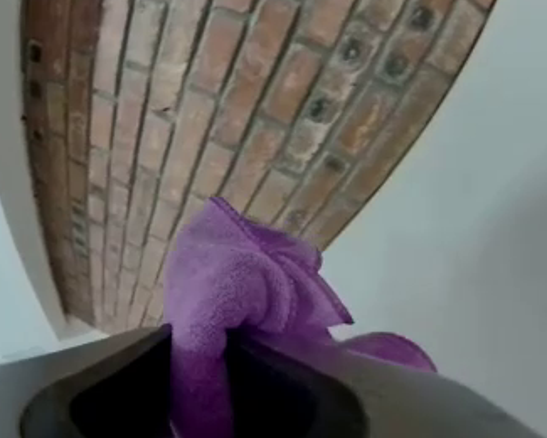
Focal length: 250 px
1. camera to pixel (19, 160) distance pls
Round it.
About 35 centimetres.
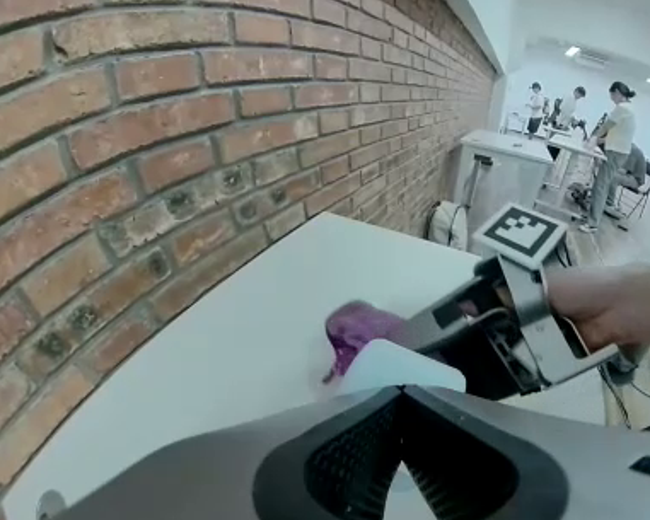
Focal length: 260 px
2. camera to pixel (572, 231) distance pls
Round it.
About 187 centimetres.
